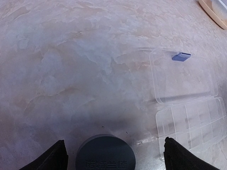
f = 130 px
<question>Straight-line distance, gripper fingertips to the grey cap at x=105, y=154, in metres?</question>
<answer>0.011m</answer>
